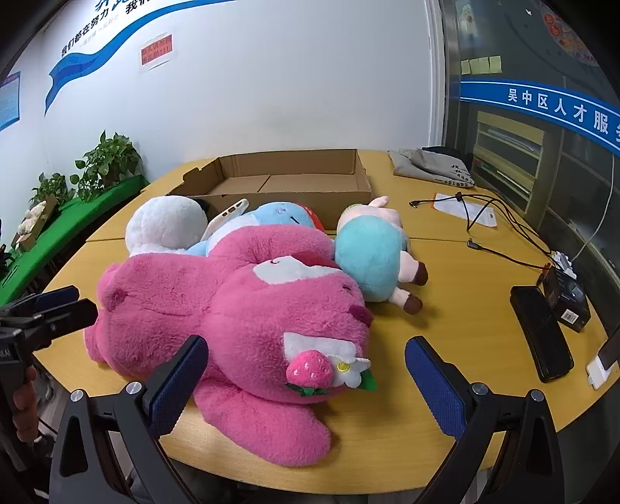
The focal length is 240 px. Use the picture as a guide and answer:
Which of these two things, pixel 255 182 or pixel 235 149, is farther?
pixel 235 149

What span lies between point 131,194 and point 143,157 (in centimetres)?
24.0

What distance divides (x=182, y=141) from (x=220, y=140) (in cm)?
23.9

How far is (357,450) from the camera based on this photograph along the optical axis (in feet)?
0.543

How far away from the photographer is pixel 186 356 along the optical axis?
88mm

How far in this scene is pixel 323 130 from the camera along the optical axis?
1.007 meters

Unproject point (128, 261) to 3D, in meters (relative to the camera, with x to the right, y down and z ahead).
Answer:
(-0.181, -0.006, 0.193)

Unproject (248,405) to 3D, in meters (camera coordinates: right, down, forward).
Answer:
(-0.049, 0.116, 0.173)

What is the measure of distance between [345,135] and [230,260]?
103.9 cm

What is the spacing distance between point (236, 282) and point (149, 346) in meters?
0.097

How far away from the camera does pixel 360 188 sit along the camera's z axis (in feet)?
1.770

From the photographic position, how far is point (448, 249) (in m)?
0.387

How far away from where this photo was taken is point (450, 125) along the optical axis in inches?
34.38

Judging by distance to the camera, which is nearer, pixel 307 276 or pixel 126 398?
pixel 126 398

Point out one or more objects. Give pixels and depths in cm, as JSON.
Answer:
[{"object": "teal-bodied pig plush", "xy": [372, 256], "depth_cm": 25.1}, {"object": "shallow cardboard box", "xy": [291, 182], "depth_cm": 66.2}, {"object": "grey cloth bag", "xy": [433, 167], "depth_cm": 71.5}]

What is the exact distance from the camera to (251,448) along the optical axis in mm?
152

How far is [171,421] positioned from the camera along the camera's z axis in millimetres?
65

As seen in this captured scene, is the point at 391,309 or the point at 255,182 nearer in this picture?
the point at 391,309
